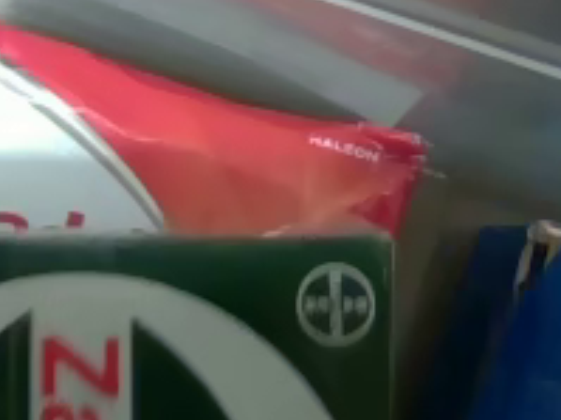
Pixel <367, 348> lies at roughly 8.9 cm from the camera.
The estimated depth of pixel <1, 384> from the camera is 8.1 cm.
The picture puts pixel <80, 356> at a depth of 8.2 cm.
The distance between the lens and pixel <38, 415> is 8.1 cm.
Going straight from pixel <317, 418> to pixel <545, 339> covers 5.6 cm.
